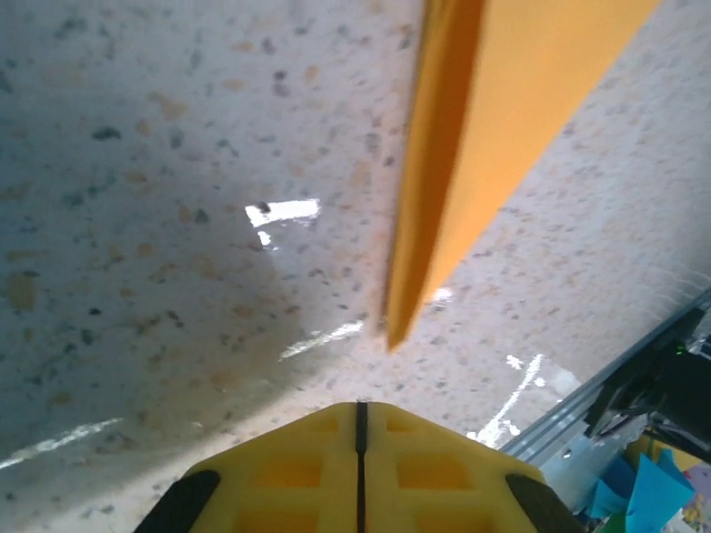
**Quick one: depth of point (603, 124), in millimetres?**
About 129 mm.

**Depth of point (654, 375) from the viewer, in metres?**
That's 0.376 m.

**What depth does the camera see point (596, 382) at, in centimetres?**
The camera is 31.7 cm from point (596, 382).

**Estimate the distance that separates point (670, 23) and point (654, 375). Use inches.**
Best guess: 13.7 in.

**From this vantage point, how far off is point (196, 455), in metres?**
The camera is 0.090 m from point (196, 455).

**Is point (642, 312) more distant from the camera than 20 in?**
no

